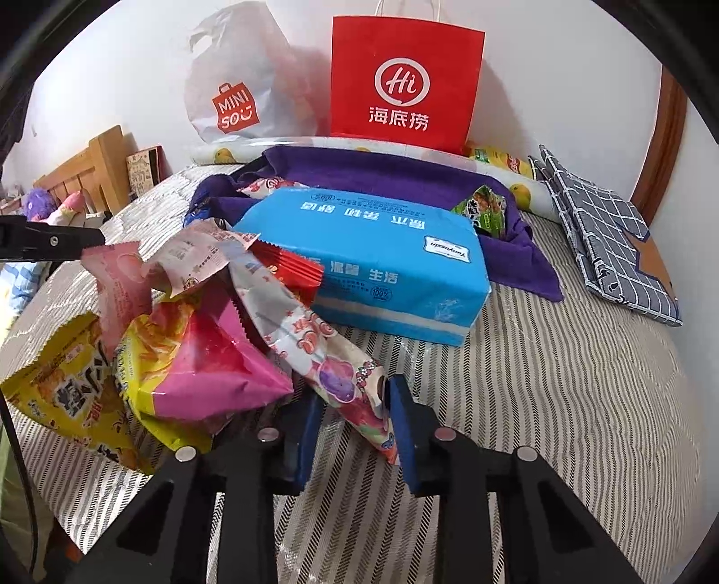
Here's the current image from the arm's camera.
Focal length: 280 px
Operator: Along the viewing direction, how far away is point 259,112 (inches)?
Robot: I'd say 13.9 inches.
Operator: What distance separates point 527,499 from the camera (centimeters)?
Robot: I'd estimate 4.6 centimeters.
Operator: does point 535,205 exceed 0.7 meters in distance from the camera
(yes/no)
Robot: No
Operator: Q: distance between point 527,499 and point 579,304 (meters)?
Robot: About 0.260 meters.
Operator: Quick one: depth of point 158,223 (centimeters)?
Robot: That's 27.4 centimeters.
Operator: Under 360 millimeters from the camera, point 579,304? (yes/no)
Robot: Yes
